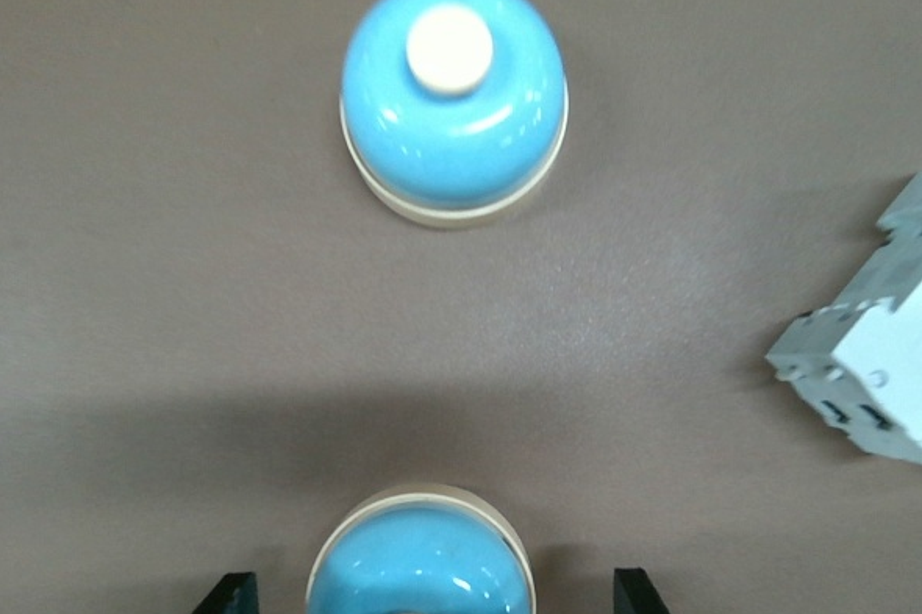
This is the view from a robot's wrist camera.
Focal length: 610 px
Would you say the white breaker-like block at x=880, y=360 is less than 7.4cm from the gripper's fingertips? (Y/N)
N
